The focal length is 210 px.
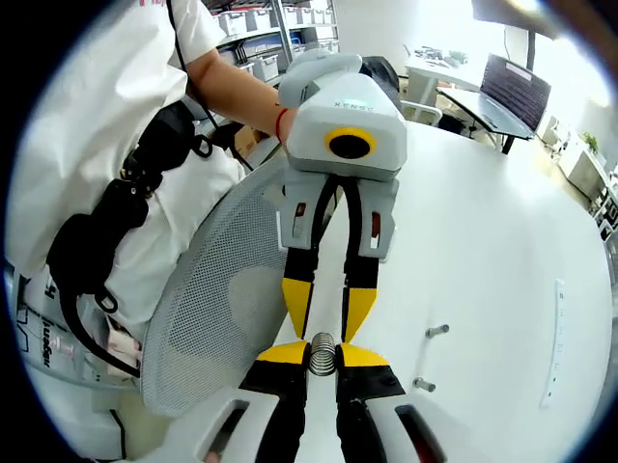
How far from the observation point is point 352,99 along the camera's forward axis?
3.18 inches

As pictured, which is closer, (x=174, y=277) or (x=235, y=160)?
(x=174, y=277)

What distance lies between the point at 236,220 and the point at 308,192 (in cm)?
17.9

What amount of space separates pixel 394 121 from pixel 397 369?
11.73 inches

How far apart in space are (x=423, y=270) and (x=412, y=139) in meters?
0.402

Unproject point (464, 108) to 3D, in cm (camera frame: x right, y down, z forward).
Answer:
(47.9, -45.4, 42.3)

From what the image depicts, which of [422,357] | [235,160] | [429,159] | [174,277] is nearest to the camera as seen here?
[174,277]

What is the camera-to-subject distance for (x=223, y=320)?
0.269 meters

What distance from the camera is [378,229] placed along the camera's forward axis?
0.141m

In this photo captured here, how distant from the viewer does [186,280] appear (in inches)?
9.12

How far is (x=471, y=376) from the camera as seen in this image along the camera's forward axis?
0.205 metres

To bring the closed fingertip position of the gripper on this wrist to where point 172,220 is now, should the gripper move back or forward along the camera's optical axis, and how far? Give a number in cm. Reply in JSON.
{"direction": "forward", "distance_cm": 4.4}

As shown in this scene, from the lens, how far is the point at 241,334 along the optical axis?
0.948 ft

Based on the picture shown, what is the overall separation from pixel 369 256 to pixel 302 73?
126 mm

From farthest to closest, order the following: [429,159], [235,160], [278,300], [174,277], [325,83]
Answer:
[429,159] → [278,300] → [235,160] → [174,277] → [325,83]

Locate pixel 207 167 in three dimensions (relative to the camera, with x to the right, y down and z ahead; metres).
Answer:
(-0.139, -0.100, 0.216)

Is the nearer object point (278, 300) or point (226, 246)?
point (226, 246)

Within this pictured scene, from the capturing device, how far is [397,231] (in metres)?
0.350

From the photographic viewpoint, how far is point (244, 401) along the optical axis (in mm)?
50

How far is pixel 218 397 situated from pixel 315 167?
139mm

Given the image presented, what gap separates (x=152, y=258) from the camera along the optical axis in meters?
0.158

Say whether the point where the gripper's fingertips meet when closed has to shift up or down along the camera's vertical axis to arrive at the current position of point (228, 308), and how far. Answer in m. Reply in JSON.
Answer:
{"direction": "down", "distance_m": 0.030}

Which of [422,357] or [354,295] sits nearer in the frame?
[354,295]

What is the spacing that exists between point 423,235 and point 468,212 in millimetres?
138

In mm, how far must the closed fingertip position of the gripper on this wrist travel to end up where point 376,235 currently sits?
80

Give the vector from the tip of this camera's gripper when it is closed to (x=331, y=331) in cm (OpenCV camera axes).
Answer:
(1.6, 6.4, 16.1)

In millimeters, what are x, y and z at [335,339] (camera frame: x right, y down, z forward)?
(25, 135, 280)
